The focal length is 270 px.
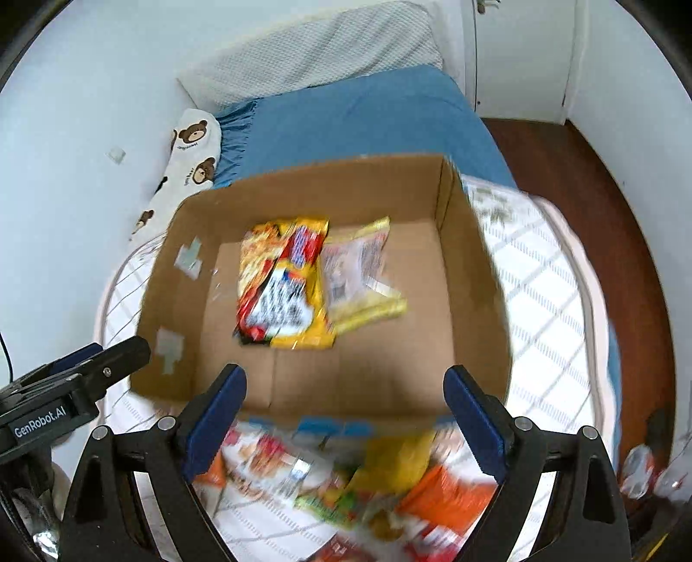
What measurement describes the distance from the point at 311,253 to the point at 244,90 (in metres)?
1.540

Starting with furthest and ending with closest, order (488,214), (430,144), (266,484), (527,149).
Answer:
1. (527,149)
2. (430,144)
3. (488,214)
4. (266,484)

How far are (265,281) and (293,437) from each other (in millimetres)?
201

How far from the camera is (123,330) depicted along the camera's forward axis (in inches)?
14.08

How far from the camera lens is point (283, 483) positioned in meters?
0.256

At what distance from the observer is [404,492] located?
22.5 cm

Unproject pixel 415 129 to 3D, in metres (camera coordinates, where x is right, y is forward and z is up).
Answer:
(0.310, 0.987, 0.704)

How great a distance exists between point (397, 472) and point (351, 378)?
12.8 cm

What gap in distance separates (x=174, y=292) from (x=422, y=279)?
0.328 metres

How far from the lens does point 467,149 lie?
0.909 metres

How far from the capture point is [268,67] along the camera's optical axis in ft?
3.571

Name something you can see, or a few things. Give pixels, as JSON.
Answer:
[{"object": "open cardboard box", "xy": [467, 311]}]

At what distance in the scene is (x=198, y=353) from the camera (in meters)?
0.338

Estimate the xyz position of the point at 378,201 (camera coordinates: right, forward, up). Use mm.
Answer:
(44, 338, 118)

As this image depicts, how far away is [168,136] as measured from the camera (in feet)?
3.390

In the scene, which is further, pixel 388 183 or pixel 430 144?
pixel 430 144

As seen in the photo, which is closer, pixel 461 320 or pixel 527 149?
pixel 461 320

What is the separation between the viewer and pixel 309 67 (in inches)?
44.74
